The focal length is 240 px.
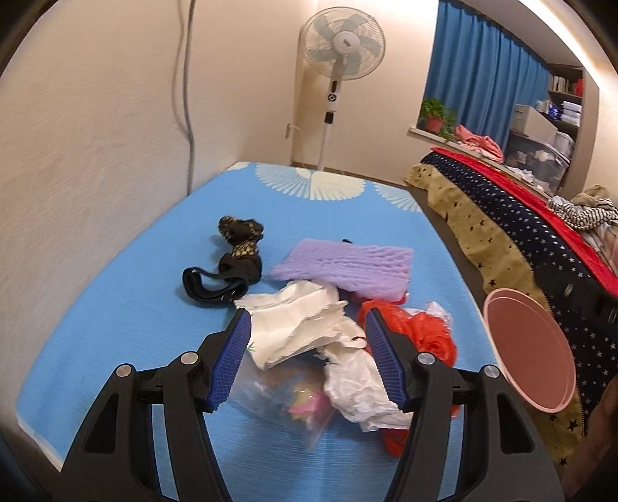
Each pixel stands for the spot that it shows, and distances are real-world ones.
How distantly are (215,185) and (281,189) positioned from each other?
5.24 inches

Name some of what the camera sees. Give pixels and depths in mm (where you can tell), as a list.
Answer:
- hanging cable (185,97)
- standing fan (340,46)
- black strap (228,270): 234 mm
- blue table (115,309): 174 mm
- red plastic bag (420,331): 161 mm
- purple foam sheet (343,266): 241 mm

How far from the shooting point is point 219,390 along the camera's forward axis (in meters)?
0.068

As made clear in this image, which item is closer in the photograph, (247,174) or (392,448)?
(392,448)

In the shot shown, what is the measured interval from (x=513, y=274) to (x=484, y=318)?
264mm

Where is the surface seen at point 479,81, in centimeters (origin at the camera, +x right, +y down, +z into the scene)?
(161.9, -163.0, 136.9)

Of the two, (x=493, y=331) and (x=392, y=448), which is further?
(x=493, y=331)

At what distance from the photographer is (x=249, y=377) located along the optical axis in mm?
157

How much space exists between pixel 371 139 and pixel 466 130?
3.251ft

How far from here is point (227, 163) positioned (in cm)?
51.7

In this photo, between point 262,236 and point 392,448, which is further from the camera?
point 262,236

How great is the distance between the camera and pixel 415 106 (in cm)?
122.0

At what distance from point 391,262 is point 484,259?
47.4cm

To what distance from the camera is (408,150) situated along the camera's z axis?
140.6cm

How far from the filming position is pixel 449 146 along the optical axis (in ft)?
4.371

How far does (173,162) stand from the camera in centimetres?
30.5

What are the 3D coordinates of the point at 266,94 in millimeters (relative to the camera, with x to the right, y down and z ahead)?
(-141, -518, 648)

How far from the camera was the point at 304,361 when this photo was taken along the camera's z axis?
17.4 centimetres
